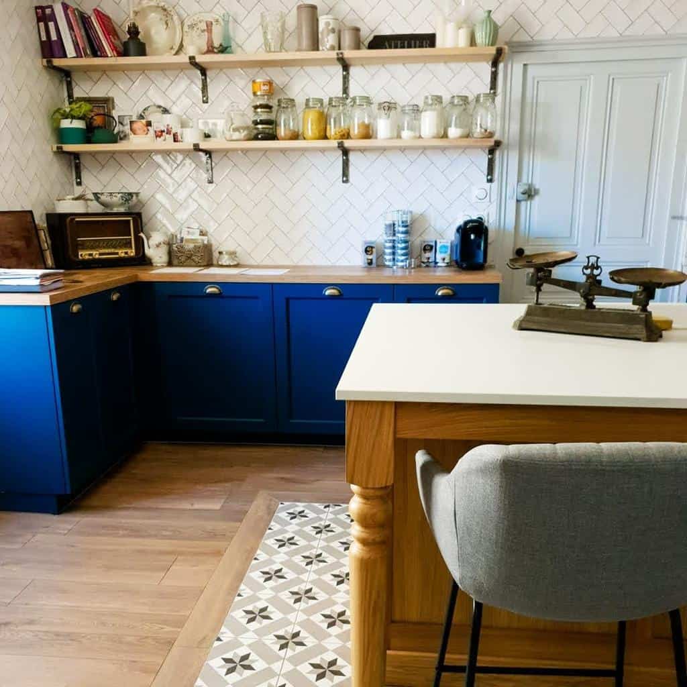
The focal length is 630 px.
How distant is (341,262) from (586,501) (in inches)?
111

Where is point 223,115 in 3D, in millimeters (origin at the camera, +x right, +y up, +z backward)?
(-667, 1265, -3498)

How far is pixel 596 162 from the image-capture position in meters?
3.40

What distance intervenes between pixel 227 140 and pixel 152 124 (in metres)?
0.49

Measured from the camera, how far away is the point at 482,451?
0.93m

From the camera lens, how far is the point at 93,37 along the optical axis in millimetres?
3314

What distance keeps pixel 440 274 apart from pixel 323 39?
1344mm

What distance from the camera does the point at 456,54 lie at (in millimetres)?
3123

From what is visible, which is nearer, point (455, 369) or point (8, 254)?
point (455, 369)

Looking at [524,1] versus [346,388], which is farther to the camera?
[524,1]

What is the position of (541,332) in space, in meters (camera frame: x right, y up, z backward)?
(0.53, 0.03, -1.68)

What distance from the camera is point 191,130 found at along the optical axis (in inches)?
134

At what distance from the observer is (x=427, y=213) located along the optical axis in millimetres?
3506

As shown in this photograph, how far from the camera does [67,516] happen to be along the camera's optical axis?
256cm

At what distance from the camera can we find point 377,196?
352 centimetres

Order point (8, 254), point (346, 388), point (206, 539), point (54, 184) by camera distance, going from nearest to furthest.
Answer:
1. point (346, 388)
2. point (206, 539)
3. point (8, 254)
4. point (54, 184)

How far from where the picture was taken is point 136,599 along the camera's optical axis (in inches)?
79.4

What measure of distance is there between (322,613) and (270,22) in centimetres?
281

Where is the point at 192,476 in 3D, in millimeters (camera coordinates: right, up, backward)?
(-701, -617, -2928)

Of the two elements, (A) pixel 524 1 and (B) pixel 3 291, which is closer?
(B) pixel 3 291

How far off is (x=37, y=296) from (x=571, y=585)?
212cm

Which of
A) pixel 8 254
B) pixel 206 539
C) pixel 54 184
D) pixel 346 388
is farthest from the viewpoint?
pixel 54 184

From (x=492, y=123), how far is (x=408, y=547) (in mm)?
2408
